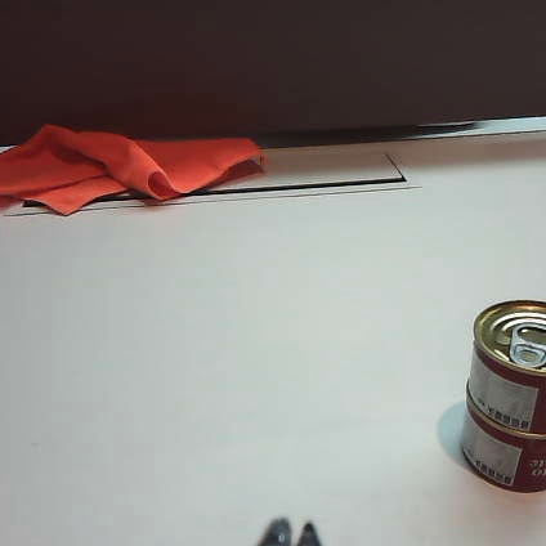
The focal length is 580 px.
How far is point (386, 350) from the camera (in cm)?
37.0
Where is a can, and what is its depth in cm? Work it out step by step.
Pixel: (536, 354)
Endpoints: (526, 431), (542, 303)
Span in the image = sqrt((542 - 526)^2 + (431 - 303)^2) = 129 px
Real span ≈ 5.7 cm
Distance = focal length * real span / span in the image = 580 * 5.7 / 129 = 25.6 cm
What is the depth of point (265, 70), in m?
0.647
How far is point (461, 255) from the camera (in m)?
0.477
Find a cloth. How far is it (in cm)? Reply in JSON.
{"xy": [63, 168], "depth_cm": 61.7}
